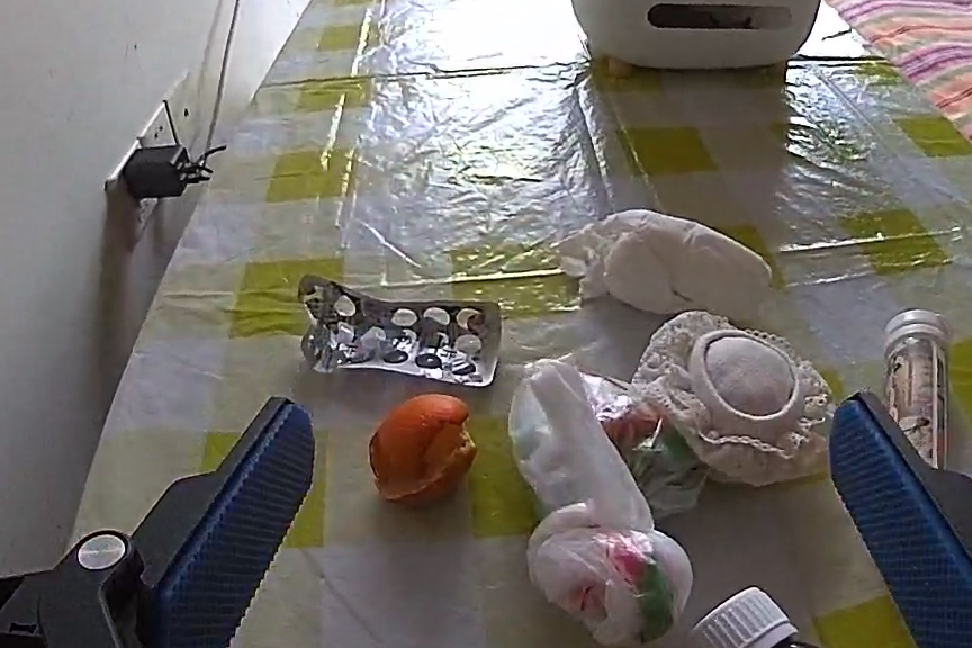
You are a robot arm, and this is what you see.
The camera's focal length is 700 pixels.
> Scanning the photo from top to bottom, which of the crumpled white tissue or the orange peel would you reach first?
The crumpled white tissue
> Reading the picture like a line of English text, which of the crumpled white tissue or the orange peel would you reach first?
The orange peel
> Would moving the used blister pack rightward in the camera view bring it horizontally closer to the crumpled white tissue?
Yes
> Looking from the bottom of the picture upward, is the orange peel seen earlier than the crumpled white tissue?
Yes
